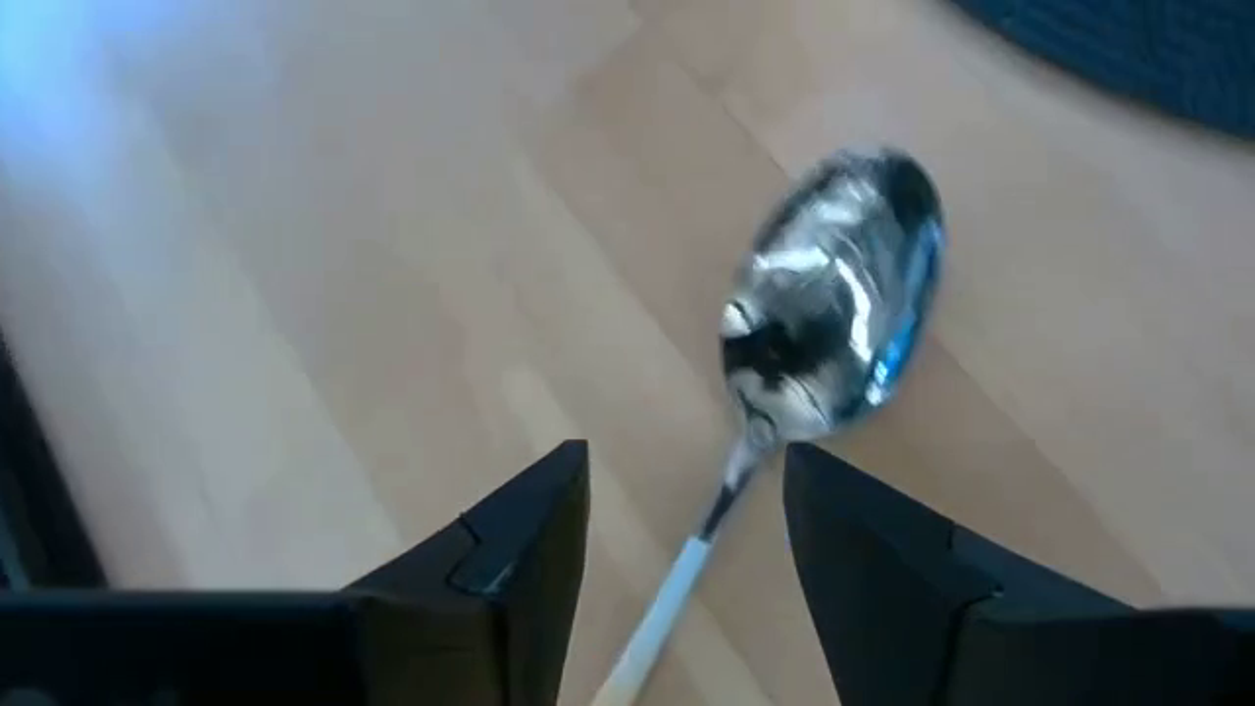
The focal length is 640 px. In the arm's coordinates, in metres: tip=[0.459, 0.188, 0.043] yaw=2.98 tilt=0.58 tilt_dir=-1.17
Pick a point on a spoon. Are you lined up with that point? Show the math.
Spoon: pixel (834, 295)
Spot straight below the gripper: (737, 462)
Offset right in the image ≈ 0.025 m
Offset up in the image ≈ 0.032 m
Image right, in the arm's axes = (cos(yaw), sin(yaw)) = (cos(2.98), sin(2.98)) = (-0.987, 0.161)
Image up, in the arm's axes = (-sin(yaw), cos(yaw)) = (-0.161, -0.987)
Move = offset right · image right + offset up · image up = 0.025 · (-0.987, 0.161) + 0.032 · (-0.161, -0.987) = (-0.030, -0.028) m
New position = tip + move = (0.459, 0.188) + (-0.030, -0.028) = (0.429, 0.160) m
Length of the move = √((-0.030)² + (-0.028)²) = 0.041 m
Lined up (within 0.02 m)? 0.041 ≥ 0.02, so no
